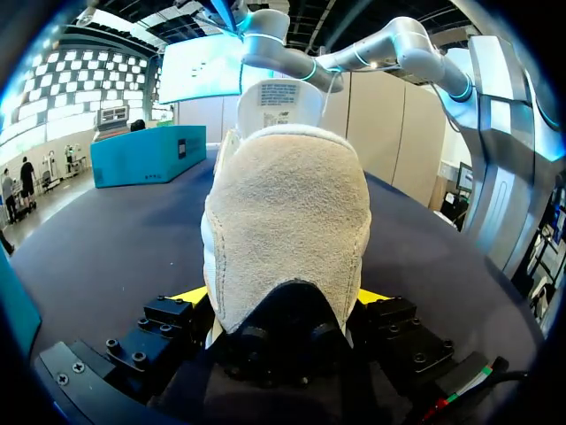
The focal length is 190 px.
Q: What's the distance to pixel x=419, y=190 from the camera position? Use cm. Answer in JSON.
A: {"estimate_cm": 225.8}
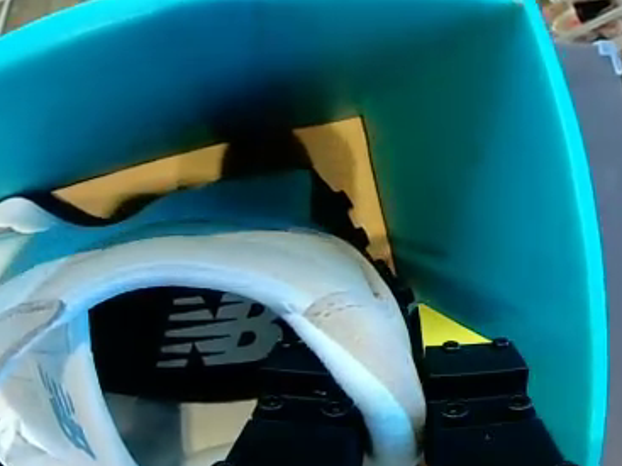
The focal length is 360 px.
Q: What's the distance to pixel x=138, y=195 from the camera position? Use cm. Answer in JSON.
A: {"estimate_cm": 17.8}
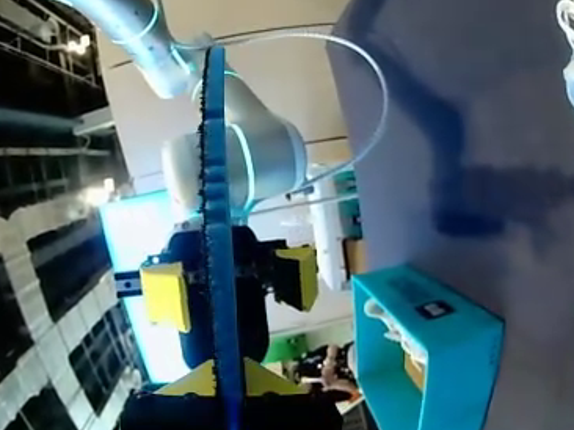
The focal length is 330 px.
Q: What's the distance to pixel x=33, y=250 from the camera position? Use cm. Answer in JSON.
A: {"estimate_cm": 451.1}
